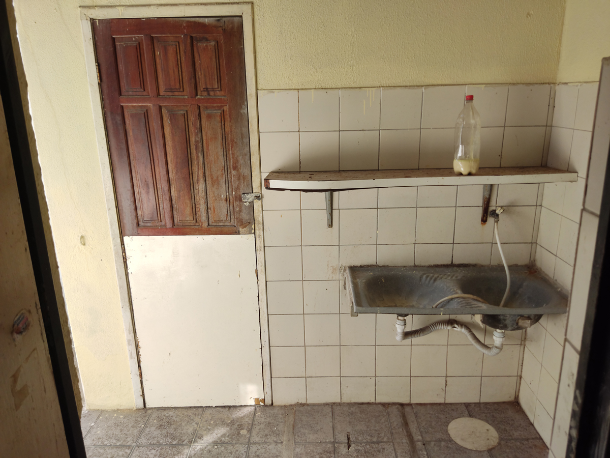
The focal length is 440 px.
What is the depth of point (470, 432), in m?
2.332
